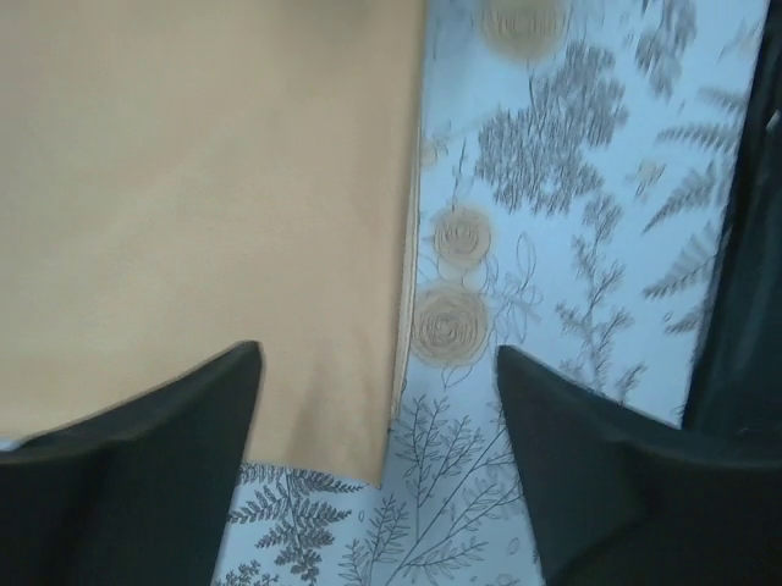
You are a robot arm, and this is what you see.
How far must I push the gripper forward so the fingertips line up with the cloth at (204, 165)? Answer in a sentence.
The along-axis distance from the fingertips to the cloth at (204, 165) works out to 10.8 cm.
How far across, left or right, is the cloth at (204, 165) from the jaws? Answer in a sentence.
The lateral offset of the cloth at (204, 165) from the gripper fingertips is 8.2 cm to the left.
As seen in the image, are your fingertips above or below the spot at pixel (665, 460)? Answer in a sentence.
In the image, the fingertips are above the spot at pixel (665, 460).
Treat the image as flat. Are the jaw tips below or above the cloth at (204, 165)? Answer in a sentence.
In the image, the jaw tips are below the cloth at (204, 165).
